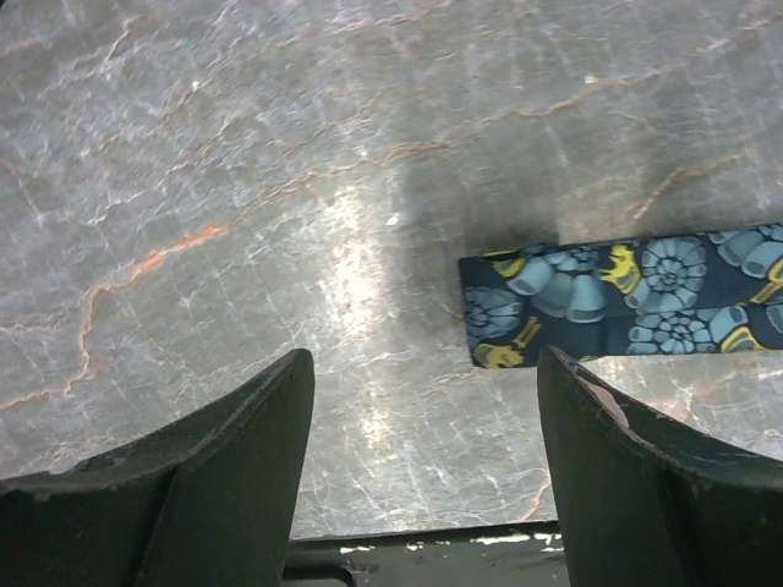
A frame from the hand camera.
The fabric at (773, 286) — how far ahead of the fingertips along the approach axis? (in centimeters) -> About 6.7 cm.
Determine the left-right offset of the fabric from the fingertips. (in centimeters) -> Close to 15.3 cm right.
